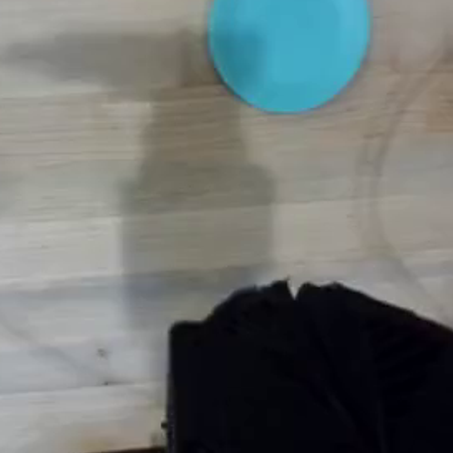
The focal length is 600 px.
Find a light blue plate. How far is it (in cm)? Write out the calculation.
Location: (291, 12)
Edge pixels: (209, 30), (369, 30)
Apparent size = 369 - 209 = 160 px
Actual size ~ 11.4 cm
Distance = focal length * actual size / apparent size = 600 * 11.4 / 160 = 42.8 cm
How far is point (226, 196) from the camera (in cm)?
46.1
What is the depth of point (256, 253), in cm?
47.3
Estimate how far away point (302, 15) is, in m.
0.429
